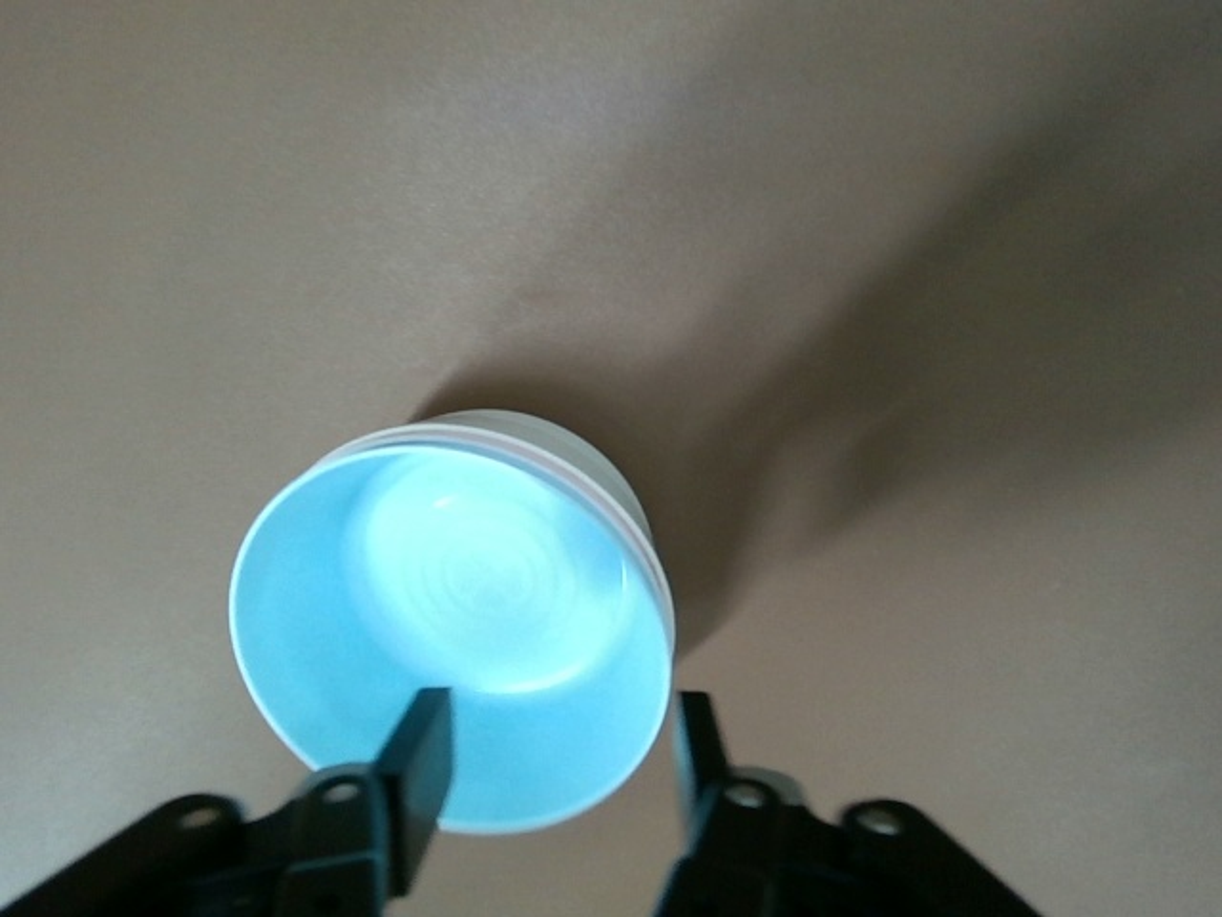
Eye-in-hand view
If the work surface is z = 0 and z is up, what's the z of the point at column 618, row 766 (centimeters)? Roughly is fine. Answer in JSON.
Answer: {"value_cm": 6}
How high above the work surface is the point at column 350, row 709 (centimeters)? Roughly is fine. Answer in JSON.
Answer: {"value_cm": 5}
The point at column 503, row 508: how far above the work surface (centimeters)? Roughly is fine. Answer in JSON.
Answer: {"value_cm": 2}
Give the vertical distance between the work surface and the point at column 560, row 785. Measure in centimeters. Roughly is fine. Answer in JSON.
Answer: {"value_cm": 6}
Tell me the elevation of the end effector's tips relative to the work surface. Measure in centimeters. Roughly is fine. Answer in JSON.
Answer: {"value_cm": 9}
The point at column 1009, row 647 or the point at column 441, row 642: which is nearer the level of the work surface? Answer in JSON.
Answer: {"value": "point at column 1009, row 647"}
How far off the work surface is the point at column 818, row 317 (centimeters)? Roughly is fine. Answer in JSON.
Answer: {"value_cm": 0}
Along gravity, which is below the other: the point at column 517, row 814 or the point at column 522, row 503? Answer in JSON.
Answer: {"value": "point at column 522, row 503"}
